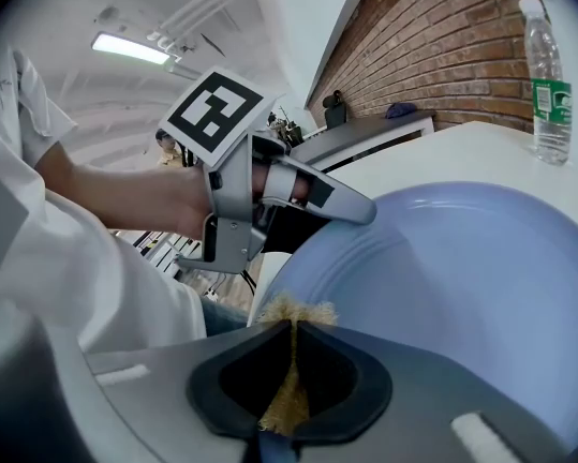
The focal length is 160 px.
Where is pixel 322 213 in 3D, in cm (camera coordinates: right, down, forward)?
(2.7, -1.4, 12.8)

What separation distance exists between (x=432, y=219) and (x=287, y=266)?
14.0 cm

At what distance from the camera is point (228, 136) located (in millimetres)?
92

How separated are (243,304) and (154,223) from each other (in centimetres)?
143.1

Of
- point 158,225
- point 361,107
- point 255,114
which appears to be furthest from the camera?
point 361,107

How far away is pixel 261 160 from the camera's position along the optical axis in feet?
0.38

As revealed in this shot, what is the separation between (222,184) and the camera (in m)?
0.10

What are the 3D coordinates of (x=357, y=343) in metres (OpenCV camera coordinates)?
(0.033, 0.053, 0.063)

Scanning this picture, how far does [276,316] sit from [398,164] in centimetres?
31.6

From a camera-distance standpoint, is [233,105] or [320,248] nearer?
[233,105]

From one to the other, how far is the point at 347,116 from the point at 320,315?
2.16m

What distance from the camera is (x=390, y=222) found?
0.14m

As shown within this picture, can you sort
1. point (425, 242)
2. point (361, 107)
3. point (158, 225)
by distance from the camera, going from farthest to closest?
1. point (361, 107)
2. point (158, 225)
3. point (425, 242)

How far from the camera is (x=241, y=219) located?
115 mm

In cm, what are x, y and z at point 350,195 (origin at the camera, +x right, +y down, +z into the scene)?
(4.9, -3.0, 12.5)

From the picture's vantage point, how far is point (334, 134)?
103.3cm

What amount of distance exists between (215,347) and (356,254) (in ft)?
0.42

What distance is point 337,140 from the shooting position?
2.554 ft

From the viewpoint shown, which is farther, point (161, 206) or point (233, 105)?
point (161, 206)

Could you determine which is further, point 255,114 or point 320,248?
point 320,248

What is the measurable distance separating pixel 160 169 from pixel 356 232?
7.74 inches

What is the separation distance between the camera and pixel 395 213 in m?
0.13

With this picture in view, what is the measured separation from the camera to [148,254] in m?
1.71
